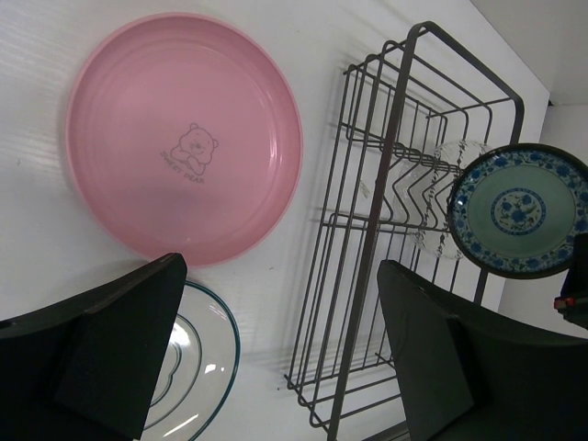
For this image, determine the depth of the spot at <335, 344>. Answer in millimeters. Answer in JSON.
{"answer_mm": 476}
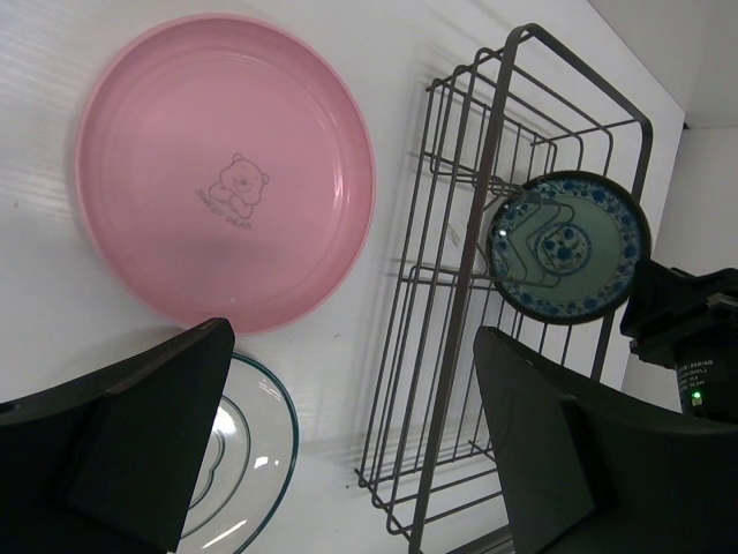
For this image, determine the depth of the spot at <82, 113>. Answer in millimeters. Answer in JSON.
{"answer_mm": 225}
